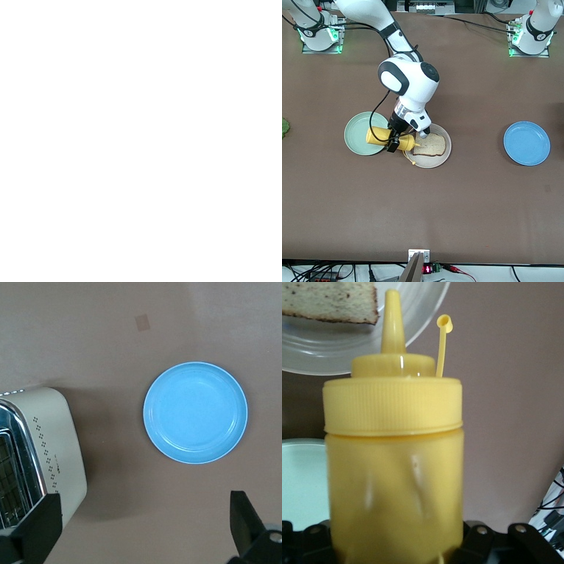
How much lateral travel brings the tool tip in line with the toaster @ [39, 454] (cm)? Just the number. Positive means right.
-17.4
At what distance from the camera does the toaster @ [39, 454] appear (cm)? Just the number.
41.3
